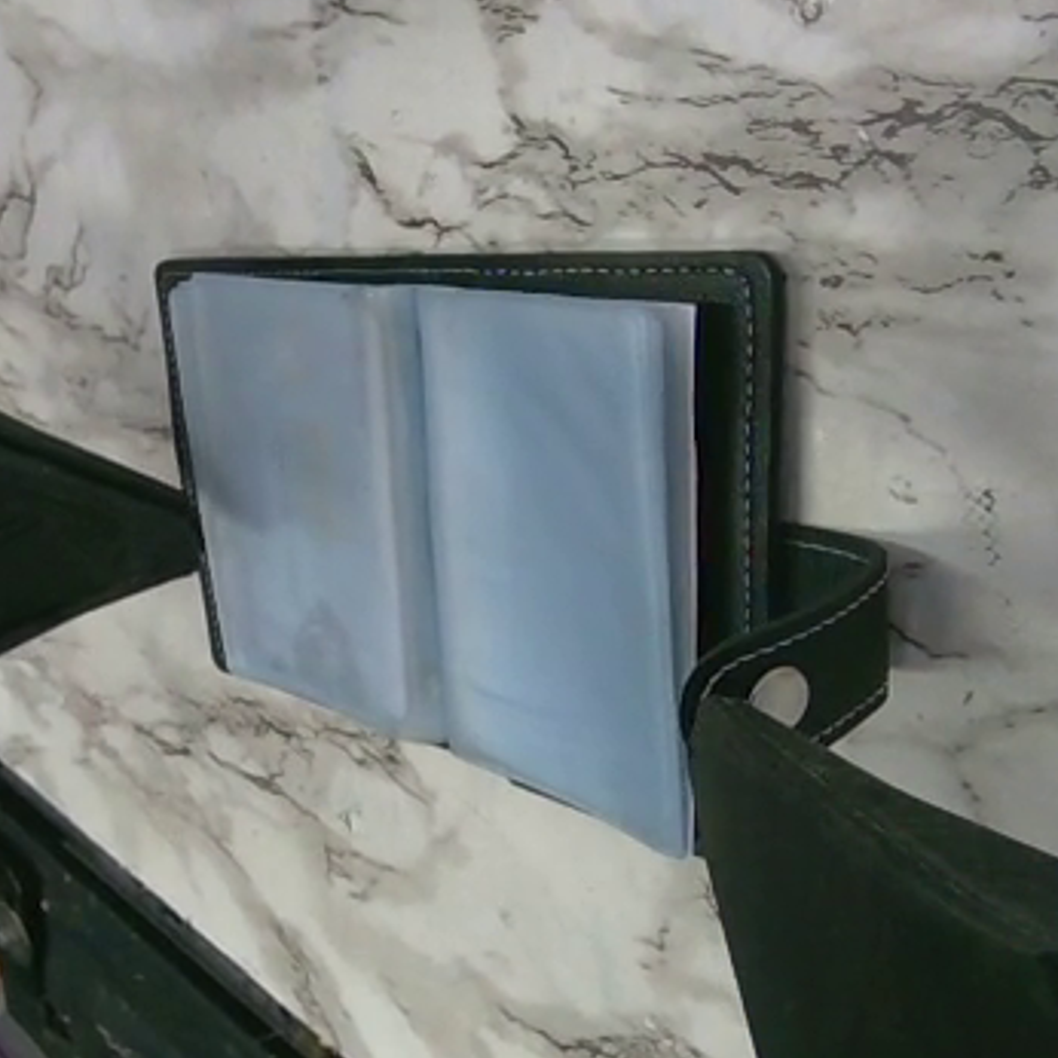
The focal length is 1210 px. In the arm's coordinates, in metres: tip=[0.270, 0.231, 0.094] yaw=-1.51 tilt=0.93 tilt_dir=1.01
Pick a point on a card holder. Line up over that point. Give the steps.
Card holder: at (793, 631)
Going straight down, the gripper lands at: (647, 587)
Gap right in the image ≈ 0.031 m
Gap up in the image ≈ 0.007 m, ignoring height (the point only appears below the landing spot because of the viewpoint)
Image right, in the arm's axes = (cos(yaw), sin(yaw)) = (cos(-1.51), sin(-1.51)) = (0.061, -0.998)
Image up, in the arm's axes = (-sin(yaw), cos(yaw)) = (0.998, 0.061)
Move = gap right × image right + gap up × image up = 0.031 × (0.061, -0.998) + 0.007 × (0.998, 0.061) = (0.009, -0.031) m
Target = tip + move = (0.270, 0.231) + (0.009, -0.031) = (0.279, 0.200) m
Distance to move = √(0.009² + (-0.031)²) = 0.032 m
Lined up before moving (within 0.02 m)? 0.032 ≥ 0.02, so no
